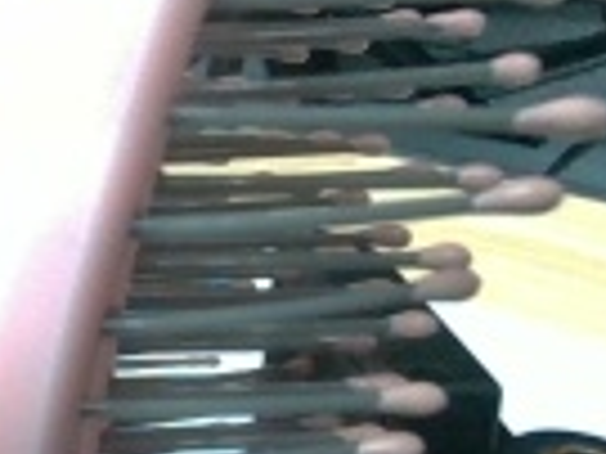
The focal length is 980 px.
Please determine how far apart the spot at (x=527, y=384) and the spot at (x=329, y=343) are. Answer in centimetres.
33.9
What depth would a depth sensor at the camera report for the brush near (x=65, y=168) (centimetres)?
5.6
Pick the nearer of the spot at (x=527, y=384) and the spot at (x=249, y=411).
spot at (x=249, y=411)
